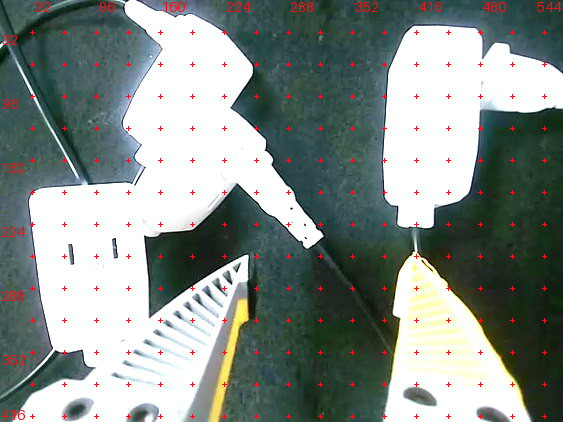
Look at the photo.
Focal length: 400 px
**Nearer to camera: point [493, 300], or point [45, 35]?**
Pretty sure it's point [493, 300].

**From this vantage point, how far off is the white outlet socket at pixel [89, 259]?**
Depth: 11.9 centimeters.

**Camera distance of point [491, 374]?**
Somewhere near 7.9 centimeters.

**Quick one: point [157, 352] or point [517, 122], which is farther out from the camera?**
My answer is point [517, 122].

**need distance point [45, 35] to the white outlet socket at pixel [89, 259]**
About 14.7 centimeters apart.

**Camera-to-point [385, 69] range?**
14.5 centimeters from the camera.

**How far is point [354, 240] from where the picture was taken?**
14.0 centimeters from the camera.

